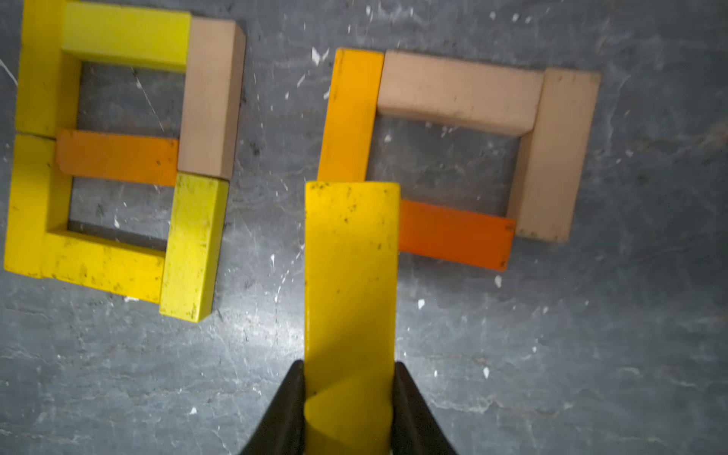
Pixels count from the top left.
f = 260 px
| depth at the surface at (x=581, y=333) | 0.162 m |
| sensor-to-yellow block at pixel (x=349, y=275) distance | 0.079 m |
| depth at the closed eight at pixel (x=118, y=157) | 0.169 m |
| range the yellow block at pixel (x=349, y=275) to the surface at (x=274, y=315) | 0.121 m |
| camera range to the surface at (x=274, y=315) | 0.179 m |
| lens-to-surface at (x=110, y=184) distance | 0.185 m |
